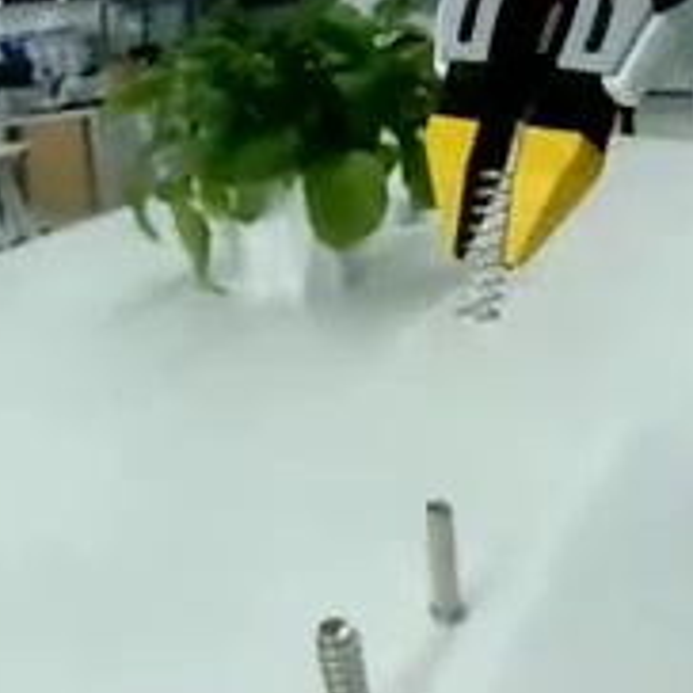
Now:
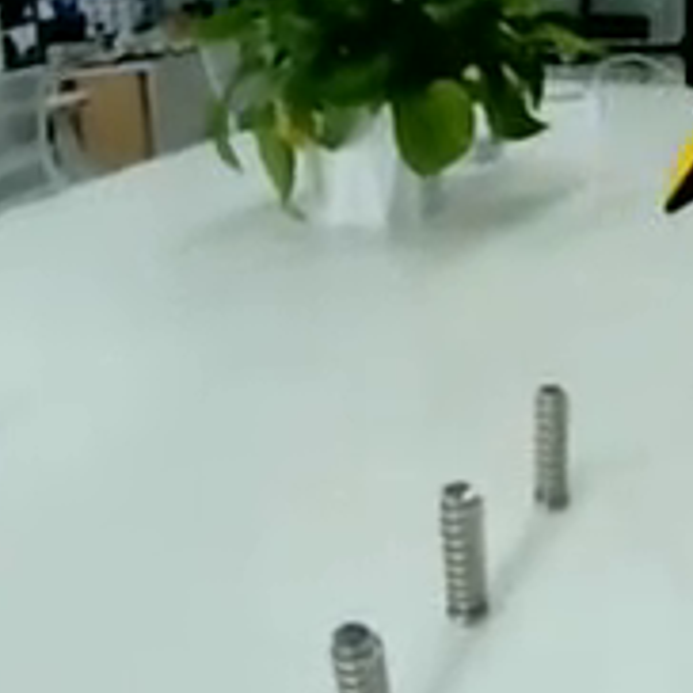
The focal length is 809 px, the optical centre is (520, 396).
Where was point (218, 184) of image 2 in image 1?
[144, 253]
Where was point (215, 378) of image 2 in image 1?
[121, 474]
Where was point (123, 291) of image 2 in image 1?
[40, 372]
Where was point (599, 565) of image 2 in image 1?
[493, 686]
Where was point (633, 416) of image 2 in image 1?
[539, 515]
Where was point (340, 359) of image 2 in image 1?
[246, 453]
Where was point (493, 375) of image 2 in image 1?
[398, 470]
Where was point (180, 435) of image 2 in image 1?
[84, 538]
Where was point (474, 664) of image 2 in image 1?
out of view
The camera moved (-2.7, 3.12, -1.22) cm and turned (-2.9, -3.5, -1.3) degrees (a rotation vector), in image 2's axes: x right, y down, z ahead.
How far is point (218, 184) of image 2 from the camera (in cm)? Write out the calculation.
Same point in image 1: (144, 253)
Lens distortion: too large to triangulate
Estimated depth ≈ 99.2 cm
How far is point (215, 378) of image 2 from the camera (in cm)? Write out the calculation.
Same point in image 1: (121, 474)
Lens distortion: too large to triangulate
Estimated depth ≈ 48.9 cm
